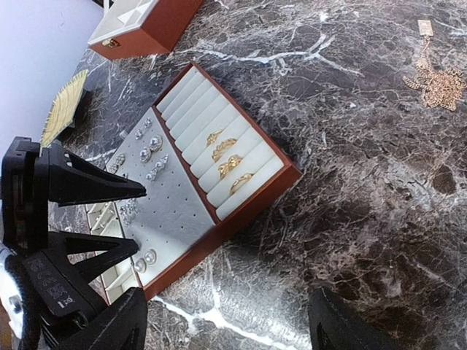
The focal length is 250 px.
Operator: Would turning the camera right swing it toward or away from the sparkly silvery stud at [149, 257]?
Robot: Away from.
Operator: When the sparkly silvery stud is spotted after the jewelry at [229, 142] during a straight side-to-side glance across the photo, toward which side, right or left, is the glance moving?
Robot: Left.
